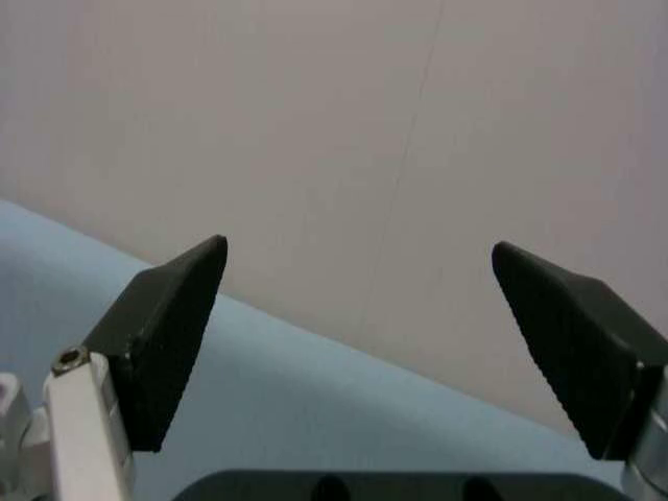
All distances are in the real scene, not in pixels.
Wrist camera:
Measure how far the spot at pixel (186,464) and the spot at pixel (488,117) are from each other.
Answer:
I get 62.0 cm.
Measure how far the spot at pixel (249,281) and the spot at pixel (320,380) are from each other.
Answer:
I get 17.8 cm.
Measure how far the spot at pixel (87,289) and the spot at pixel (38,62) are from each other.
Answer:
I get 29.3 cm.
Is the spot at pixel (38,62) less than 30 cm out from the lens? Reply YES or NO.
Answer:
NO
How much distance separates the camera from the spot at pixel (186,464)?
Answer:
Depth: 50.2 cm.
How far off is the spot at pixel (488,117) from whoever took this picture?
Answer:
Roughly 54.4 cm.
